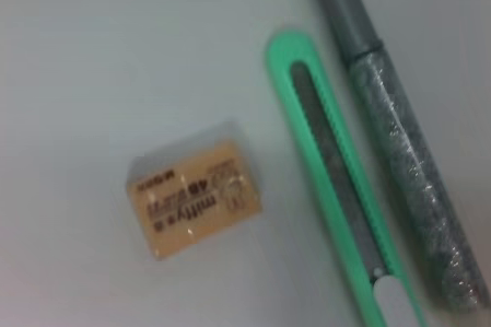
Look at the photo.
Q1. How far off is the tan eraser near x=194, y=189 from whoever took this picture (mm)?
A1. 178 mm

